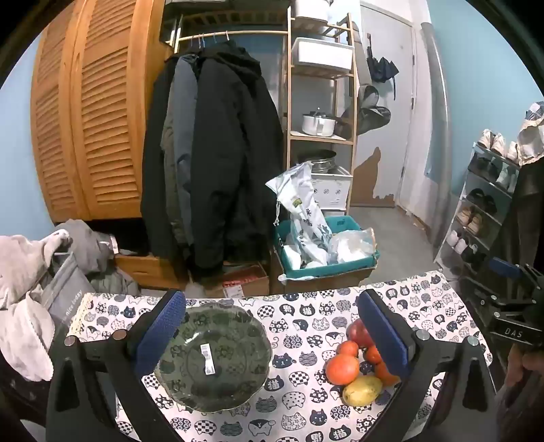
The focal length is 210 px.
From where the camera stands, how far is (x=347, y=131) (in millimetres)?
835

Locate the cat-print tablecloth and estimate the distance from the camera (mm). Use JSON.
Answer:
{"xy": [306, 326], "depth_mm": 438}

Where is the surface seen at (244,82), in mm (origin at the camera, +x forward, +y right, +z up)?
(595, -92, 516)

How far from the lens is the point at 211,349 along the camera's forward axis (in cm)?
39.1

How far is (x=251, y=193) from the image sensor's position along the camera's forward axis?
0.683 meters

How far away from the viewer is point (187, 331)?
416mm

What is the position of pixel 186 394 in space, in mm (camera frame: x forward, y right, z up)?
(290, -166, -325)

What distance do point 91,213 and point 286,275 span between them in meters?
0.869

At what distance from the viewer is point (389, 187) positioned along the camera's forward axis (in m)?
1.777

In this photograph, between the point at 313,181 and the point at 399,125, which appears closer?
the point at 313,181

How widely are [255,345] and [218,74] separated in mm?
724

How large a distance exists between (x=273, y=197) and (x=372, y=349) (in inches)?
21.25

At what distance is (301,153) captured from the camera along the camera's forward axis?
3.246ft

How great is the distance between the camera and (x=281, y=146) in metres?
0.799

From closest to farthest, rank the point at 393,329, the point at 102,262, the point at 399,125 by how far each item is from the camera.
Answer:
the point at 393,329
the point at 102,262
the point at 399,125

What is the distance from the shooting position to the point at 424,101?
1.195 metres

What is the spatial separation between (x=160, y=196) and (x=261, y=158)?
0.349m

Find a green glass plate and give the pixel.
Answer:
[217, 356]

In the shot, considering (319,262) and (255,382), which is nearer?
(255,382)
